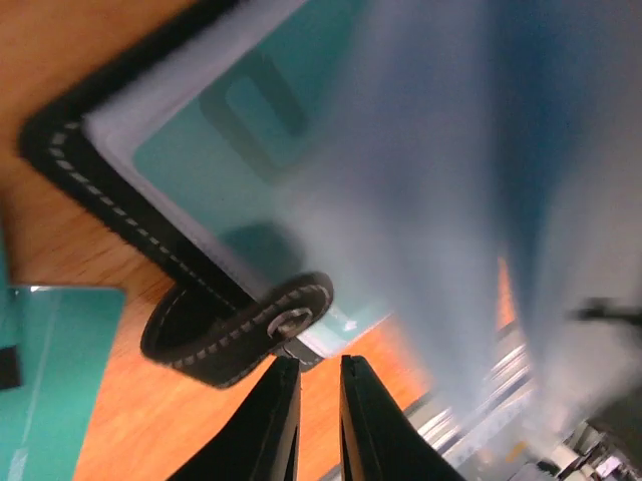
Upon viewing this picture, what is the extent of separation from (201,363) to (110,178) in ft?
0.131

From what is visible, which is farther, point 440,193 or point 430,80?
point 440,193

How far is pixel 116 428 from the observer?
10.3 centimetres

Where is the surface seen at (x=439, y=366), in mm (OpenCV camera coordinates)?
(61, 64, 194)

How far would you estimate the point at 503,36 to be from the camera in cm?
8.9

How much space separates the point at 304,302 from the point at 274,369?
16 millimetres

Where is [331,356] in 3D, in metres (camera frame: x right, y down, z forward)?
(0.005, 0.041, 0.135)

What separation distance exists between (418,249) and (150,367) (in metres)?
0.084

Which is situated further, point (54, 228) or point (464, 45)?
point (464, 45)

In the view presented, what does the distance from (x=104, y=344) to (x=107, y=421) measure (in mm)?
29

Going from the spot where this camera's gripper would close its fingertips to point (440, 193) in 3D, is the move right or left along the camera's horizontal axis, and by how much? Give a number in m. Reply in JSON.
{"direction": "right", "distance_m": 0.035}

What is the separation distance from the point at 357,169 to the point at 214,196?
0.117 feet

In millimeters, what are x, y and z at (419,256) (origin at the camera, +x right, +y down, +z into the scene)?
(33, 6, 128)

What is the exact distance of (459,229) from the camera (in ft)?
0.426

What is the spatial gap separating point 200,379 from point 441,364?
0.144m

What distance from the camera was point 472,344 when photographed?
0.654 feet

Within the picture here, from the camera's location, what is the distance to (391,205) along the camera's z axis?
0.108 m

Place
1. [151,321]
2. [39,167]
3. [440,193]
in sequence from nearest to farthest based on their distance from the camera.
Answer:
1. [39,167]
2. [151,321]
3. [440,193]

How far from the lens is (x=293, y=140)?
8.1cm

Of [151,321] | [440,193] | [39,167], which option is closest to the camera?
[39,167]

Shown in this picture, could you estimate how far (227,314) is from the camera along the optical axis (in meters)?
0.095

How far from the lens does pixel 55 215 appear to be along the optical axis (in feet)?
0.217

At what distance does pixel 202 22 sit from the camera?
61 mm

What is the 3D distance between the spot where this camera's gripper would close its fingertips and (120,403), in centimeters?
5.1

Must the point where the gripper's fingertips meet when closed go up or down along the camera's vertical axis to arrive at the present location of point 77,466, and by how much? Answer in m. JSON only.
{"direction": "down", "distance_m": 0.027}

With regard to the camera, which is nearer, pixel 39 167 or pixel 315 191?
pixel 39 167

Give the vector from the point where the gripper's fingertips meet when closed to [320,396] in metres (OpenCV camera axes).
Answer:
(0.000, 0.027, 0.055)
